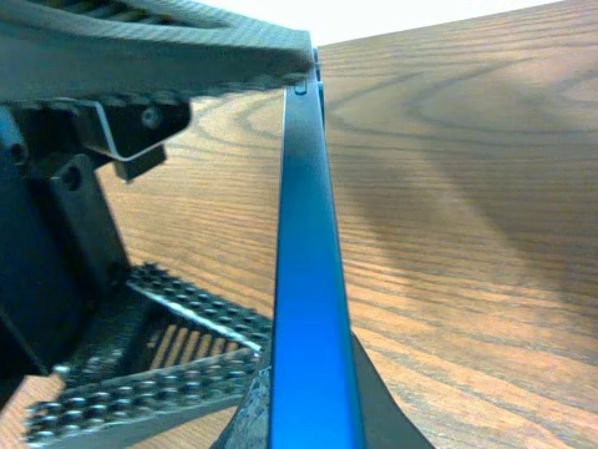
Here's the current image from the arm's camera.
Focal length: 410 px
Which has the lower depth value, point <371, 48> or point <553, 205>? Point <553, 205>
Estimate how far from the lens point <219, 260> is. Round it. 39 centimetres
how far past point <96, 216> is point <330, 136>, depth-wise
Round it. 26 centimetres
